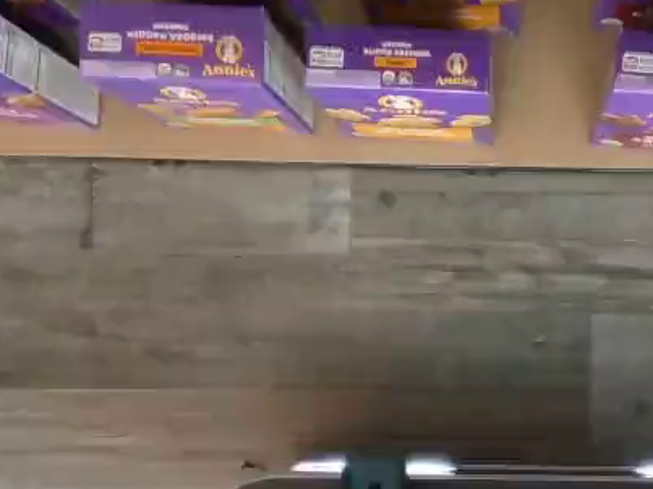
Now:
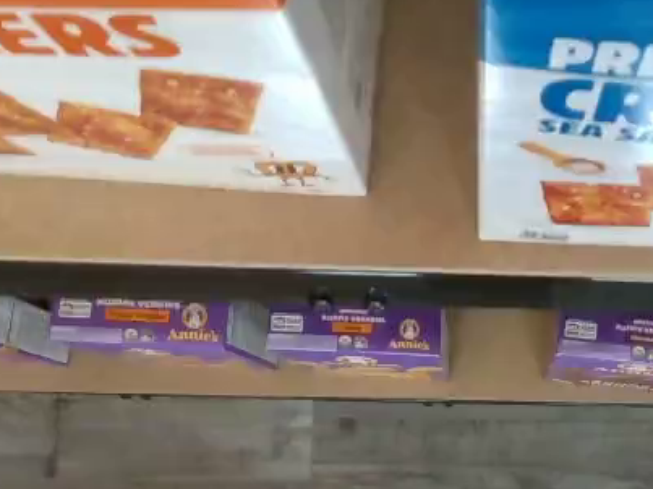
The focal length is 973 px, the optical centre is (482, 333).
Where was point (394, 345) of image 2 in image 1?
[441, 82]
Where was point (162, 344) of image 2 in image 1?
[197, 80]
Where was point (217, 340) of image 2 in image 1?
[254, 76]
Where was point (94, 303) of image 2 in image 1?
[124, 36]
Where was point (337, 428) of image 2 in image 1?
[376, 201]
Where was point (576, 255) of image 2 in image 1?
out of view
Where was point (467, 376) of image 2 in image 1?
[511, 140]
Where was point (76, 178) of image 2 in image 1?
out of view
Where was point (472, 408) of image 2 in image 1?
[514, 180]
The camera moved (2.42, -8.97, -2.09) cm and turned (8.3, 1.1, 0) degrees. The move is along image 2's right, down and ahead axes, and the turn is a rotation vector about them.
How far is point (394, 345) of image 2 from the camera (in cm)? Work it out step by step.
Match in image 1: (441, 82)
Lens distortion: small
With the camera's turn undone = (441, 82) rotated by (-8.3, -1.1, 0) degrees = (424, 228)
Disparity in y = 228 − 345 = -117 px
Pixels from centre = 228 − 333 = -105 px
Depth = (focal length × move down − pixels from centre × move ahead) ÷ disparity = (973 × (-8.97) − (-105) × (-2.09)) ÷ (-117) = (-8727.81 − 219.45) ÷ (-117) = -8947.26 ÷ (-117) = 76.5 cm
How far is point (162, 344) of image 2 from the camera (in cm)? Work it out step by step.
Match in image 1: (197, 80)
Lens distortion: small
With the camera's turn undone = (197, 80) rotated by (-8.3, -1.1, 0) degrees = (184, 225)
Disparity in y = 225 − 344 = -119 px
Pixels from centre = 225 − 333 = -108 px
Depth = (focal length × move down − pixels from centre × move ahead) ÷ disparity = (973 × (-8.97) − (-108) × (-2.09)) ÷ (-119) = (-8727.81 − 225.72) ÷ (-119) = -8953.53 ÷ (-119) = 75.2 cm
